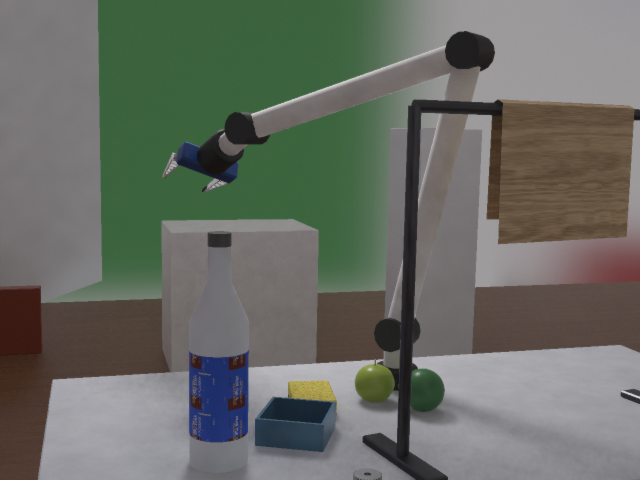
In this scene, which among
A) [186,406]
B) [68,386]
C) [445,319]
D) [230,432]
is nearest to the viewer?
[230,432]

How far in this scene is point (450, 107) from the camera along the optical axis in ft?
3.32

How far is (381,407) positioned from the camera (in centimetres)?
127.2

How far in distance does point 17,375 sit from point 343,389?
2.83 meters

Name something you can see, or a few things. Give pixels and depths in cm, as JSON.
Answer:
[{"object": "bottle", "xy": [218, 368], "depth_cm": 99.7}, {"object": "ball", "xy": [426, 390], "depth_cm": 122.4}]

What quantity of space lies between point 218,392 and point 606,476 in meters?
0.51

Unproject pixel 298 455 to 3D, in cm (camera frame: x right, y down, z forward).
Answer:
(-2.9, 28.8, 107.5)

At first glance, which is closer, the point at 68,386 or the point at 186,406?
the point at 186,406

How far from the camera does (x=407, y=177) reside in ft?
3.29

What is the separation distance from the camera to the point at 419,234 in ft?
4.30

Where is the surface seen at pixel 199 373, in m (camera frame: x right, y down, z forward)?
(-0.150, 0.167, 1.004)

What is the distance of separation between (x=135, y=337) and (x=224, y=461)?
3.60m

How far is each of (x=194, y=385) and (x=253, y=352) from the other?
289.1 centimetres

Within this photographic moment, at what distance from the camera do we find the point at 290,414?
1190mm

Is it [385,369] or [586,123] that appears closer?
[586,123]

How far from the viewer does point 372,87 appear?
1304mm

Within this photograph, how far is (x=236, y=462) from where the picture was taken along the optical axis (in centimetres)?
102.4

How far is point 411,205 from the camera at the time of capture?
1.01 meters
